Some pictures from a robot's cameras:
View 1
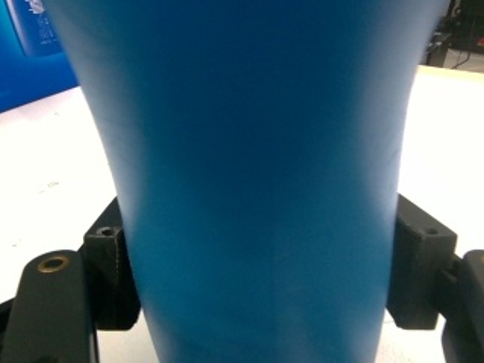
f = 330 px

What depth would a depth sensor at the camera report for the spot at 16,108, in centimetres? 36.6 centimeters.
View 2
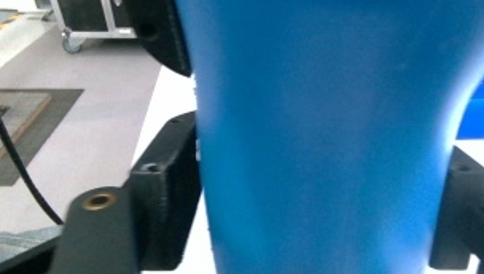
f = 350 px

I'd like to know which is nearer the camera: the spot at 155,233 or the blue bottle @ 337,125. The blue bottle @ 337,125.
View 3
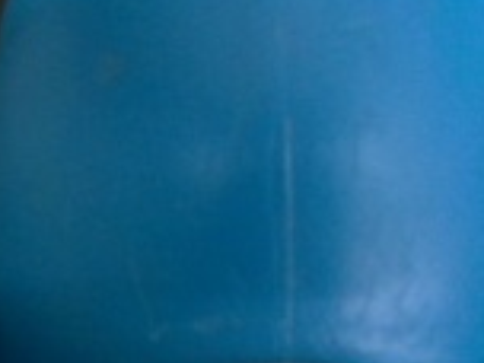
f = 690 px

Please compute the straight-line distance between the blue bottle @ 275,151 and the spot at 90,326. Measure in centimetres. 2.3 centimeters.
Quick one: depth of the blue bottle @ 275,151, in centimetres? 6.4 centimeters.
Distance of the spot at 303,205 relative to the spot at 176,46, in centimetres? 1.9 centimeters.
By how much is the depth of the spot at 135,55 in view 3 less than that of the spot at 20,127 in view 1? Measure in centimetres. 25.7 centimeters.
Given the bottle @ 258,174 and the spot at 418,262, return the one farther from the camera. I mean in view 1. The spot at 418,262.
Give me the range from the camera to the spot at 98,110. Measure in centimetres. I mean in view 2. 151.0 centimeters.
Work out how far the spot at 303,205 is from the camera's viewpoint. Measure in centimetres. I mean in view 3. 6.3 centimeters.
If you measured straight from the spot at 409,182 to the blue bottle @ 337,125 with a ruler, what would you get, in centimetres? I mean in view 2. 1.8 centimeters.
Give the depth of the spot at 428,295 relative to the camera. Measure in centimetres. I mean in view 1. 7.2 centimeters.
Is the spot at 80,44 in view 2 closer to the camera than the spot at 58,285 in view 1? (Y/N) N.
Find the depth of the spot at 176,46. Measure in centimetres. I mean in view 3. 6.4 centimeters.
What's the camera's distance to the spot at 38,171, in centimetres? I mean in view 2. 123.1 centimeters.
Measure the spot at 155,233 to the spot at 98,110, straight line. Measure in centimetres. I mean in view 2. 156.2 centimeters.
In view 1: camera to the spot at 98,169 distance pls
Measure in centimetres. 24.8 centimeters.
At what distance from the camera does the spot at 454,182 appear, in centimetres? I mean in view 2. 6.9 centimeters.
